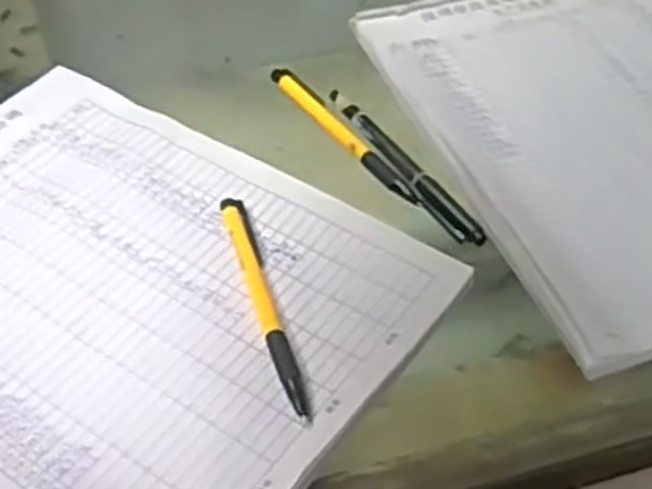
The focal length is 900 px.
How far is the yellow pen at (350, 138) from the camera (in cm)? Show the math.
Edge pixels: (273, 70), (419, 203)
Actual size parallel to the image plane: about 11.1 cm
Size in pixels = sqrt((419 - 273)^2 + (203 - 70)^2) = 197 px
Depth = focal length * actual size / size in pixels = 900 * 11.1 / 197 = 50.7 cm
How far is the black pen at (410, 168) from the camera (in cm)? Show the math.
Edge pixels: (330, 94), (482, 247)
Actual size parallel to the image plane: about 11.7 cm
Size in pixels = sqrt((482 - 330)^2 + (247 - 94)^2) = 216 px
Depth = focal length * actual size / size in pixels = 900 * 11.7 / 216 = 48.8 cm
